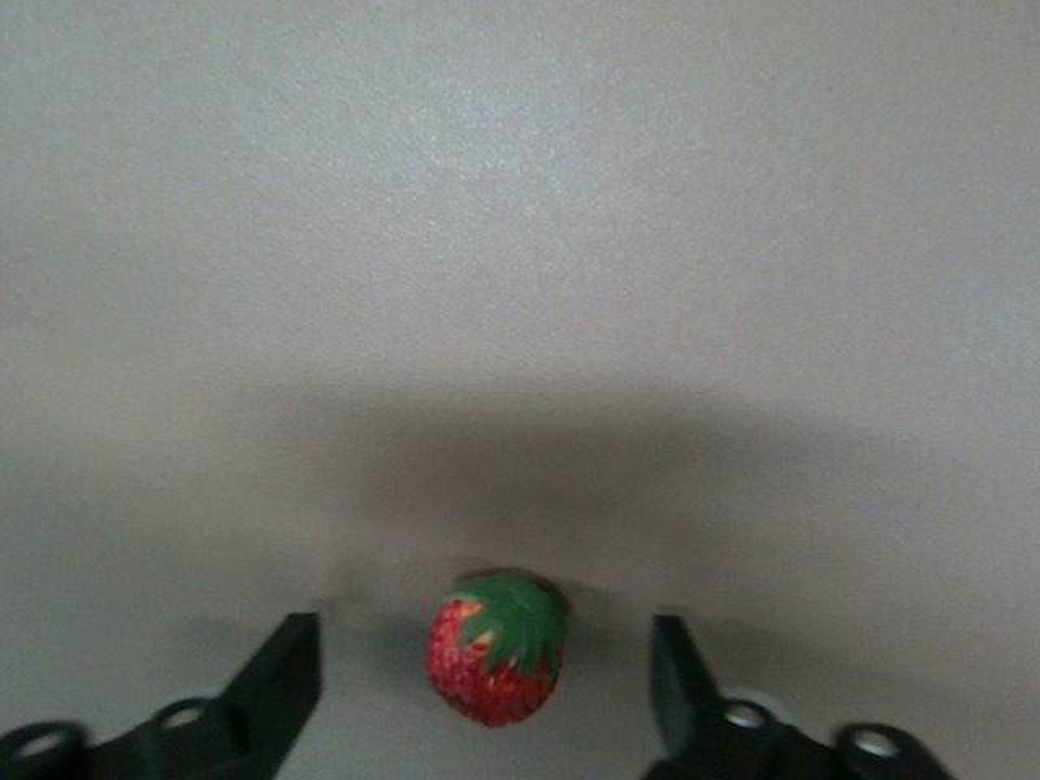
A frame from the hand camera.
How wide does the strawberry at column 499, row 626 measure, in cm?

3.0 cm

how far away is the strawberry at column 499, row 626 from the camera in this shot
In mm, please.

136 mm

